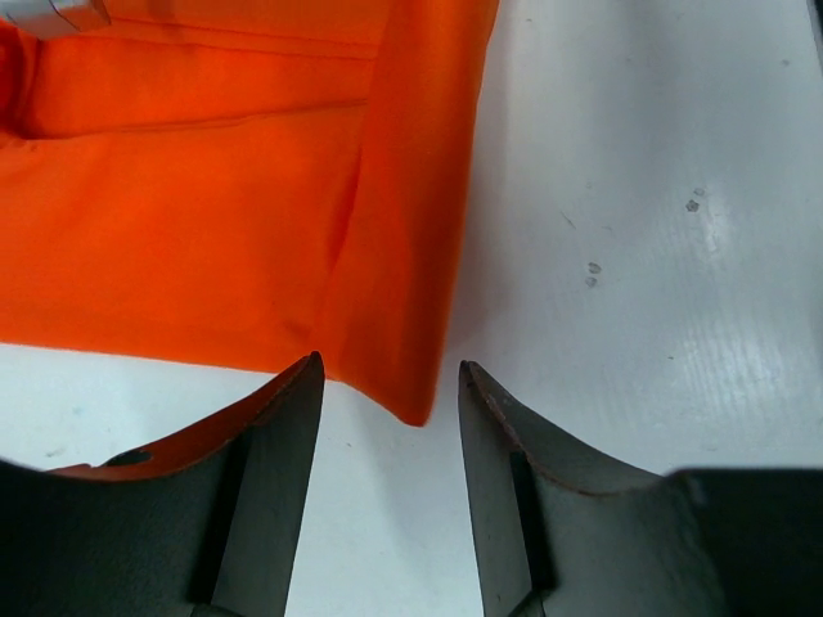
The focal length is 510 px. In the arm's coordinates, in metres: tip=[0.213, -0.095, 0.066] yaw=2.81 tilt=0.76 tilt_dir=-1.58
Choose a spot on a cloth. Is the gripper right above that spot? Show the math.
Cloth: at (235, 176)
Spot straight below the gripper: (426, 342)
Error right in the picture: about -0.089 m
Error up in the picture: about 0.062 m
Picture right, in the arm's axes = (cos(yaw), sin(yaw)) = (cos(2.81), sin(2.81)) = (-0.946, 0.326)
Picture up, in the arm's axes = (-sin(yaw), cos(yaw)) = (-0.326, -0.946)
Move = error right * picture right + error up * picture up = -0.089 * (-0.946, 0.326) + 0.062 * (-0.326, -0.946) = (0.064, -0.088) m
New position = tip + move = (0.213, -0.095) + (0.064, -0.088) = (0.277, -0.183) m
Distance to move = sqrt(0.064^2 + (-0.088)^2) = 0.109 m
Lined up (within 0.02 m)? 0.109 >= 0.02, so no
